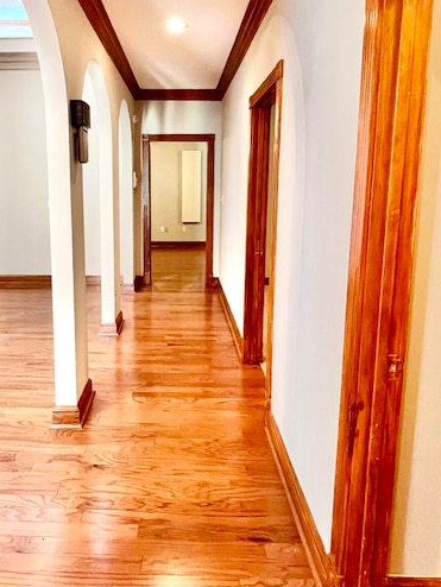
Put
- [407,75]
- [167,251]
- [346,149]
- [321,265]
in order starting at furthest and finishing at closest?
1. [167,251]
2. [321,265]
3. [346,149]
4. [407,75]

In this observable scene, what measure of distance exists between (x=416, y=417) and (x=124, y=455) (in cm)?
147

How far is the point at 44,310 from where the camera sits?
4.54m

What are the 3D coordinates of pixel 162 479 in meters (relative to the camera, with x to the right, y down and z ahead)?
(-0.29, 0.86, 2.20)

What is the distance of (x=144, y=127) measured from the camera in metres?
5.32

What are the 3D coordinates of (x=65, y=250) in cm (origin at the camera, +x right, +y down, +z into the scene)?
(-84, -24, 229)

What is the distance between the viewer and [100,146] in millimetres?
3603

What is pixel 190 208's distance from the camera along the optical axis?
885cm

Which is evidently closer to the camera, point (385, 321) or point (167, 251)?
point (385, 321)

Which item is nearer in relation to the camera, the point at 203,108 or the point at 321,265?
the point at 321,265

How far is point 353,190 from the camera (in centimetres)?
134

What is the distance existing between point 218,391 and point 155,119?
12.2 feet

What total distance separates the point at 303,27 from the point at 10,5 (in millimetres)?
3428

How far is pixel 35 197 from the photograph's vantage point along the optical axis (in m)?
5.05

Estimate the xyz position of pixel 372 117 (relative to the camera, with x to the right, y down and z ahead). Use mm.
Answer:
(406, -485, 1200)

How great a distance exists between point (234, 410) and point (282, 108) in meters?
1.79

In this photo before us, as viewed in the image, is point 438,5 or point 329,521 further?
point 329,521

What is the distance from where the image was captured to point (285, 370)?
2.28m

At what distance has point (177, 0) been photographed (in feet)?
8.26

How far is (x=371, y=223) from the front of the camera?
126 cm

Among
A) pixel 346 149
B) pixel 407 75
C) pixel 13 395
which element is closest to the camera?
pixel 407 75

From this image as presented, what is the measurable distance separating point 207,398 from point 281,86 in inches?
76.2

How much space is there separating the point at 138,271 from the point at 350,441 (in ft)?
14.4
